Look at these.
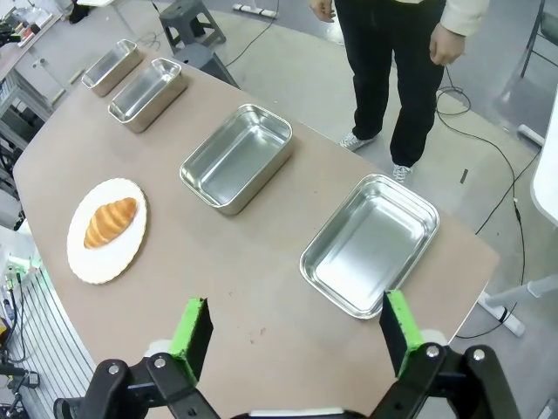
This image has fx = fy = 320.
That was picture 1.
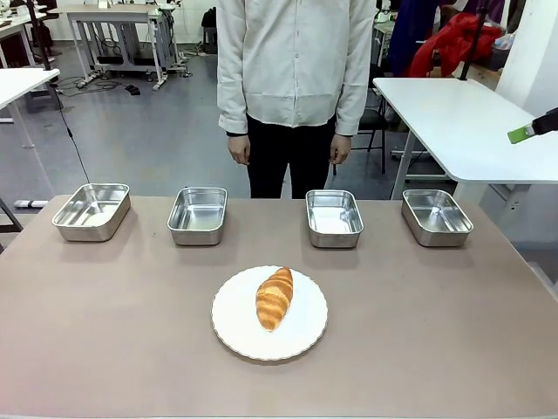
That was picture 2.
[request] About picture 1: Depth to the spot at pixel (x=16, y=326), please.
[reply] Approximately 69.5 cm
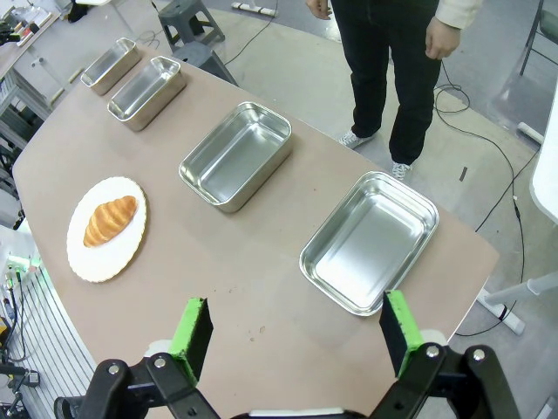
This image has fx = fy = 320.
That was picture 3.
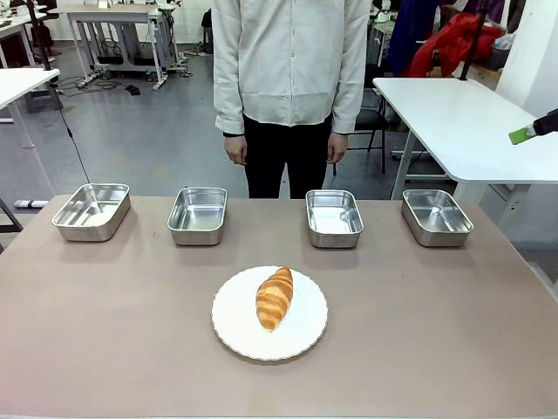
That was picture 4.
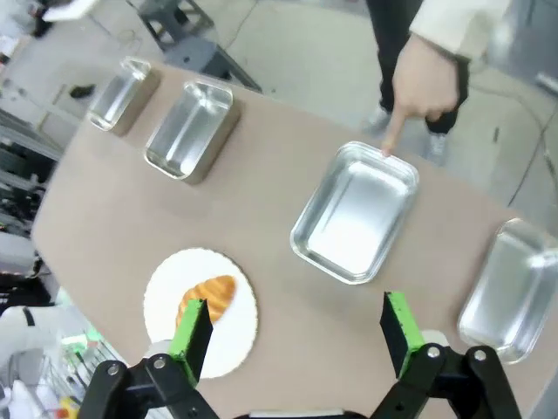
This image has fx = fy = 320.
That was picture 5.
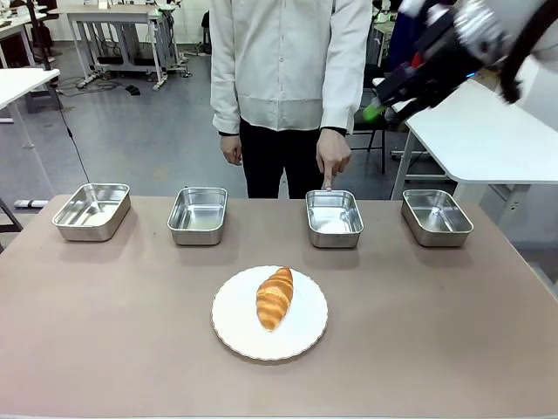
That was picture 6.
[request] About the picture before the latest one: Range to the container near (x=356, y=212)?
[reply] Approximately 47.4 cm
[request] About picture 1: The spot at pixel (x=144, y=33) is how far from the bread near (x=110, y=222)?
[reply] Approximately 283.6 cm
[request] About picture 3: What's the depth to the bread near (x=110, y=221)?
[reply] Approximately 53.0 cm
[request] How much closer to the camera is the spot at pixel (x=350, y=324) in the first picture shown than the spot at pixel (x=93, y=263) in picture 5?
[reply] 19.6 cm
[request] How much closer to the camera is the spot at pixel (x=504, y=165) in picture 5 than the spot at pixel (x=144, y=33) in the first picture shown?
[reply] 129.8 cm
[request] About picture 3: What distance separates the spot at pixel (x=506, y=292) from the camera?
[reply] Approximately 92.8 cm
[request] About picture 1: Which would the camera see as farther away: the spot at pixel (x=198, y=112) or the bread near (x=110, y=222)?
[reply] The spot at pixel (x=198, y=112)
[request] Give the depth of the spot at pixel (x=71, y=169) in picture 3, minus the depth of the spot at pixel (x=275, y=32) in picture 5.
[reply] -106.8 cm
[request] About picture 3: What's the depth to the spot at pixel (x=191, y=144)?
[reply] Approximately 60.0 cm
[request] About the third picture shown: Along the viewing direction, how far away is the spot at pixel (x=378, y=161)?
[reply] Approximately 146.2 cm
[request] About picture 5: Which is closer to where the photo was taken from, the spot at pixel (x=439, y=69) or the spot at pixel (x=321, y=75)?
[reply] The spot at pixel (x=439, y=69)
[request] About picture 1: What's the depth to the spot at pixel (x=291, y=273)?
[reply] Approximately 46.3 cm
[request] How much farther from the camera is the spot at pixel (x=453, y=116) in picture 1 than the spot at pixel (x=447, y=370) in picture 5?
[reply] 140.0 cm
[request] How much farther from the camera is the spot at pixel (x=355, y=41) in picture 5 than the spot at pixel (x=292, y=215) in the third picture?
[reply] 107.1 cm
